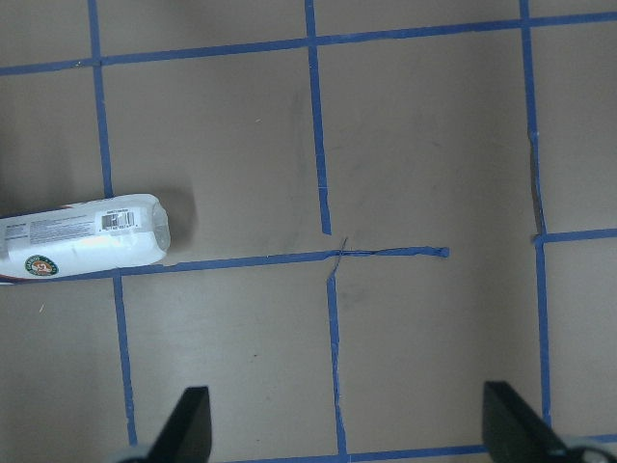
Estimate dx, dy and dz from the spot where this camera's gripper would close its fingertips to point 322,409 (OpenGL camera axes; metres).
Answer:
(0.002, -0.146, -0.356)

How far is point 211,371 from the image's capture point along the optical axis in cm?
51.7

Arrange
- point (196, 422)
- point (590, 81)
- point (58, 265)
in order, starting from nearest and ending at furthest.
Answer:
point (196, 422)
point (58, 265)
point (590, 81)

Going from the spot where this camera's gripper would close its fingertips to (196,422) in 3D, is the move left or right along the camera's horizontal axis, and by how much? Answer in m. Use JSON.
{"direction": "left", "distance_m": 0.045}

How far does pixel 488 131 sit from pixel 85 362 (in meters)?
0.530

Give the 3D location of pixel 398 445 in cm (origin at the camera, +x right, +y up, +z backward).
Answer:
(10.3, -24.5, -51.7)

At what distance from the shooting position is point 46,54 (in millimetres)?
503

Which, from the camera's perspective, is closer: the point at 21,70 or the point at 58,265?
the point at 58,265

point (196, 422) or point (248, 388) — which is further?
point (248, 388)

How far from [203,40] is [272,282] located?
28.1 centimetres

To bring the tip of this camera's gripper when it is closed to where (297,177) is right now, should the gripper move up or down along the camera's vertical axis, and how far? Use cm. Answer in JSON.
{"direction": "up", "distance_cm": 12.0}

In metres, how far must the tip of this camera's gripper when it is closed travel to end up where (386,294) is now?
0.357

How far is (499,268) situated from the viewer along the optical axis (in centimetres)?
50.6

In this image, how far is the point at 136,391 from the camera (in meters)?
0.519

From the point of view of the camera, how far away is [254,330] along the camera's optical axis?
1.686ft

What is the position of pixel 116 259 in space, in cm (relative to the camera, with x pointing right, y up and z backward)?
(-19.2, -2.6, -44.3)

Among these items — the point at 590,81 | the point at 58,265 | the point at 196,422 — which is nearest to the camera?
the point at 196,422

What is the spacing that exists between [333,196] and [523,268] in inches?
9.09

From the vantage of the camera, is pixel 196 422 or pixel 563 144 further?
pixel 563 144

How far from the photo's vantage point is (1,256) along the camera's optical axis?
44.1 cm

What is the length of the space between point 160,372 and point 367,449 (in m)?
0.256

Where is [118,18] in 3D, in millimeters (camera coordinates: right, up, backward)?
(-215, 240, -500)

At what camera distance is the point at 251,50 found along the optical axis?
50.0cm

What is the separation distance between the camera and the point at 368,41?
0.497 meters

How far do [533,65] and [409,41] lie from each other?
14.1cm

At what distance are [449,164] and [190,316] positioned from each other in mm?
341

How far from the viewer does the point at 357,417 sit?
20.33 inches
